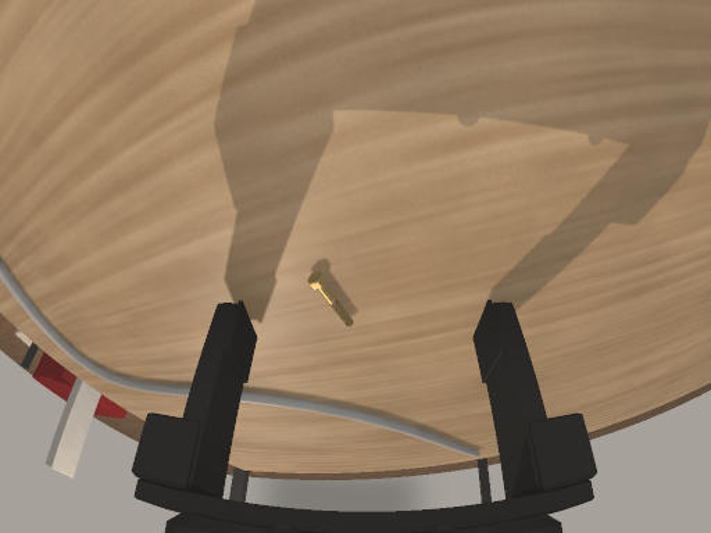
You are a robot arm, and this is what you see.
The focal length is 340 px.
**How far is the bolt @ (318, 282) from me, looking through this camera? Roughly is fine. Tell me briefly.**
10 cm.

**I'm wondering how far the spot at (360, 179) is from the bolt @ (318, 282). Roughly is fine. Tell me briefly.**
Estimated: 3 cm.

**How much distance lies between the spot at (42, 299) and the spot at (567, 138), point to point? Roughly is fine. Tell me briefly.**
Estimated: 23 cm.

**What distance is the spot at (360, 179) from the camera at? Roughly is fine. Tell me briefly.**
Estimated at 8 cm.

